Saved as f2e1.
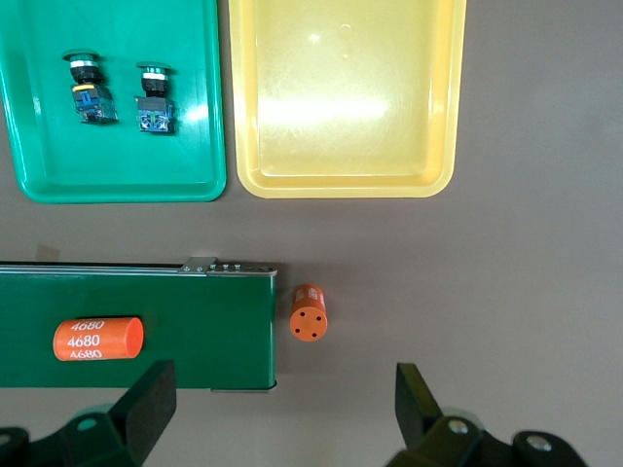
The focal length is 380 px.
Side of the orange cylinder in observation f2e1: left.
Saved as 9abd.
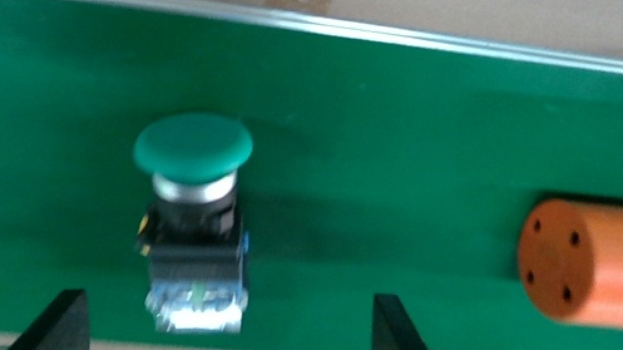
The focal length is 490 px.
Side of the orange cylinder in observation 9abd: right.
